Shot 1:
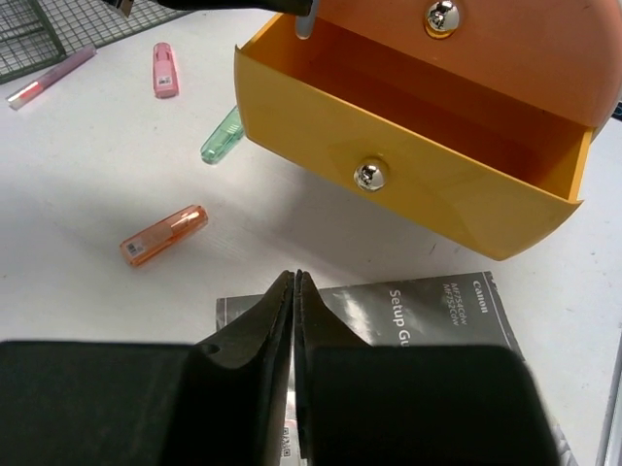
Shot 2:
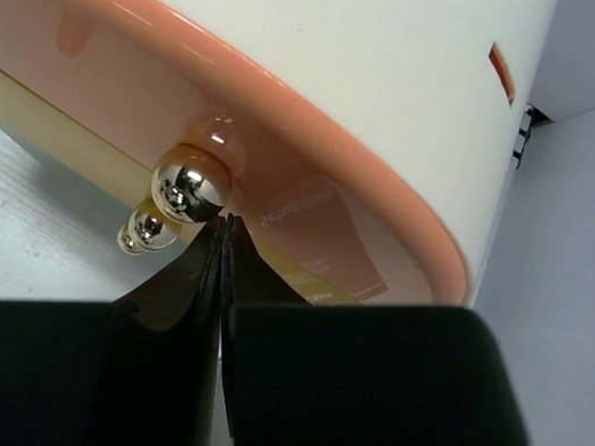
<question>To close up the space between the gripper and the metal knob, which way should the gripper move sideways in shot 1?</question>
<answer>Right</answer>
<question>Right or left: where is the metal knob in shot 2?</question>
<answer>Left</answer>
